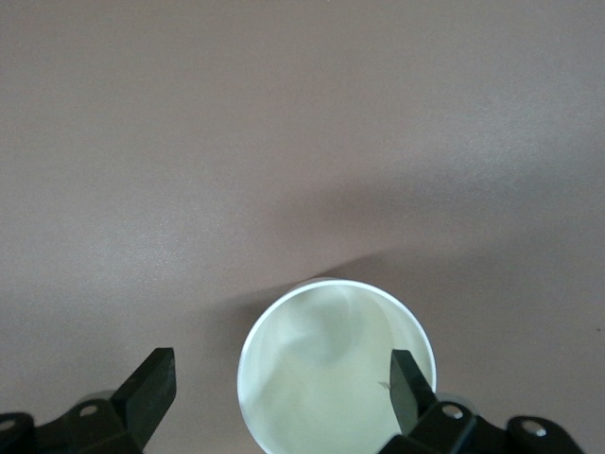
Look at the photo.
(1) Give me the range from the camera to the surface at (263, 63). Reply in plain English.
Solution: It's 21.9 cm away.
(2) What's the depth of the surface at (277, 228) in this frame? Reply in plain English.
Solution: It's roughly 22.1 cm from the lens.
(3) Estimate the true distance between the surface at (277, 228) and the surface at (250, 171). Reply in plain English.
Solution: approx 3.8 cm
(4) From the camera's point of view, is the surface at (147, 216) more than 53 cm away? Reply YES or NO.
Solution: NO
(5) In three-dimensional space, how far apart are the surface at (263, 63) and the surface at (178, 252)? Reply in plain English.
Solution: Close to 12.4 cm.
